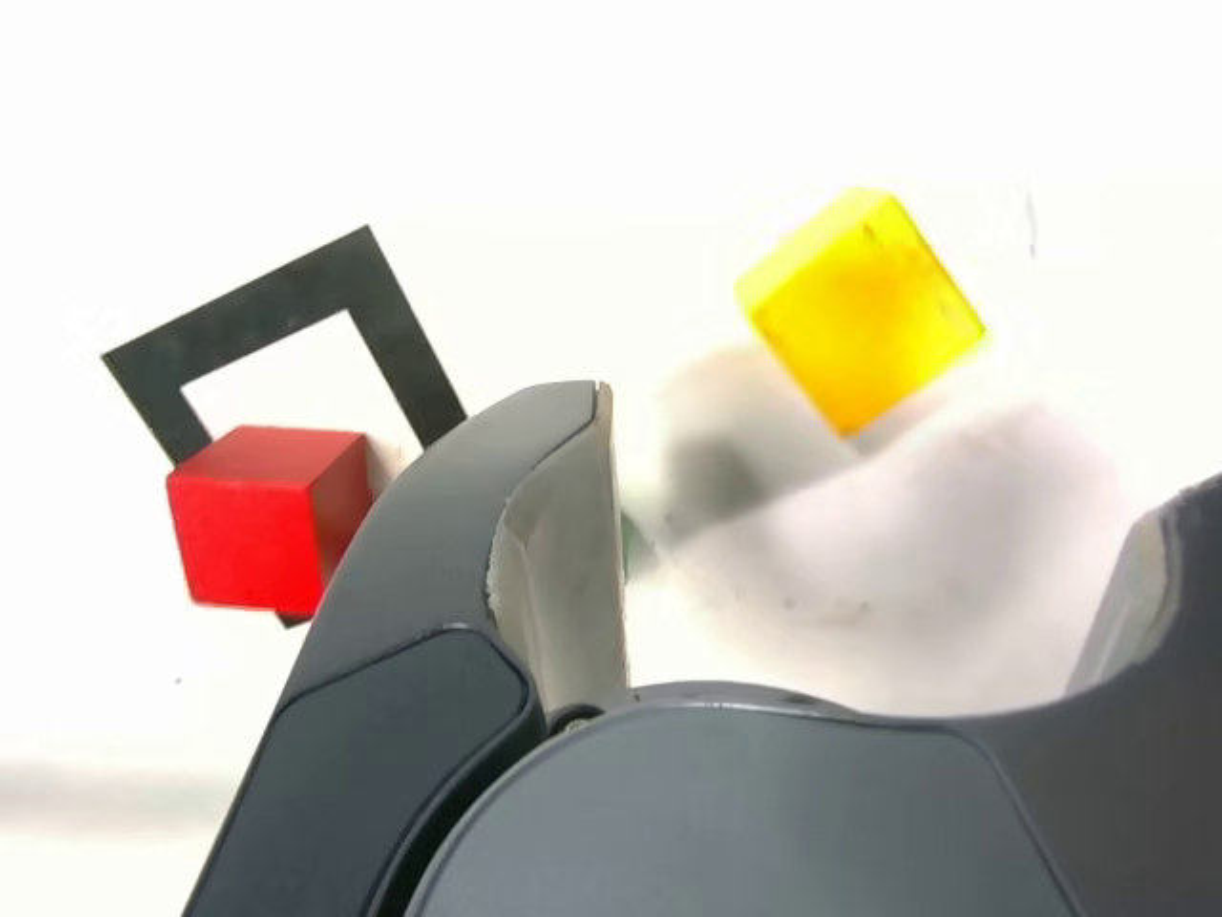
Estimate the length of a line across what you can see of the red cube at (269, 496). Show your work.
True size ≈ 5.3 cm
Endpoints: (262, 607), (274, 428)
Size in pixels = √((274 - 262)² + (607 - 428)²) = 179 px
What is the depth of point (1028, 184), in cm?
18.9
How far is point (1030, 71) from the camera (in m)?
0.179
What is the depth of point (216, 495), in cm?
19.5
